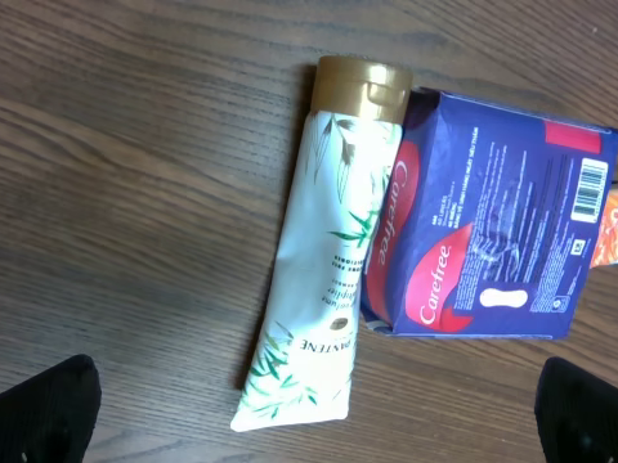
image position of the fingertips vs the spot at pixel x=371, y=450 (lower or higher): higher
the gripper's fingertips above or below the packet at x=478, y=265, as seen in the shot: below
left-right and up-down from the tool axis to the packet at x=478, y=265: right by 84 millimetres / down by 35 millimetres
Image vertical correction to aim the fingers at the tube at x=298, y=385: down
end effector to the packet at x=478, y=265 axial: 111 millimetres
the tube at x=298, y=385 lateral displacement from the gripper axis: left by 7 millimetres
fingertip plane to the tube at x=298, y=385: 99 millimetres
